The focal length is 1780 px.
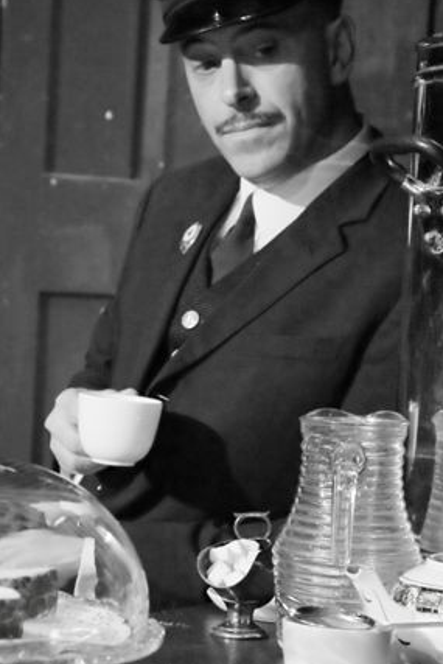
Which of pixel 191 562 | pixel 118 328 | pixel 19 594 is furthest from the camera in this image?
pixel 118 328

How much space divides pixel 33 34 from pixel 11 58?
0.06 metres

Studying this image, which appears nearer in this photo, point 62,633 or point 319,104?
point 62,633

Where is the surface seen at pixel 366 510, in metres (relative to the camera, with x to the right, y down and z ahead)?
(0.13, 0.16, 1.63)

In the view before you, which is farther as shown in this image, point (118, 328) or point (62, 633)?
point (118, 328)

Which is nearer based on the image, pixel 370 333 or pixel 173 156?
pixel 370 333

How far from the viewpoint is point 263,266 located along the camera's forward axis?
7.66 feet

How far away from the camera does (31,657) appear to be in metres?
1.18

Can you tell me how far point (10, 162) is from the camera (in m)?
3.48

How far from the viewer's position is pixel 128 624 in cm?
131

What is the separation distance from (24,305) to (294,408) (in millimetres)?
1343

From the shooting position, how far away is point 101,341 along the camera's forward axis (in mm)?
2560

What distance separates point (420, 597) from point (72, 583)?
1.02ft

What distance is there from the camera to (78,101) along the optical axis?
3519mm

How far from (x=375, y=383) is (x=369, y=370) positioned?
2 centimetres

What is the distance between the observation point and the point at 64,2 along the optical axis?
350 cm

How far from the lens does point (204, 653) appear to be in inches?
64.1

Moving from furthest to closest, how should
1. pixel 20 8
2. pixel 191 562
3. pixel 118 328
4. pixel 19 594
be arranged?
pixel 20 8
pixel 118 328
pixel 191 562
pixel 19 594

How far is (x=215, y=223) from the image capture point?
2.49 meters

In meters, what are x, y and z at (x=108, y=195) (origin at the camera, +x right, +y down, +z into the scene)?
(-0.22, -0.27, 3.51)

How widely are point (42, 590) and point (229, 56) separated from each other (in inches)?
49.3

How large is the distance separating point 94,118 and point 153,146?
13 centimetres

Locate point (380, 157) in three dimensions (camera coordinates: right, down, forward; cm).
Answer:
(16, -17, 176)
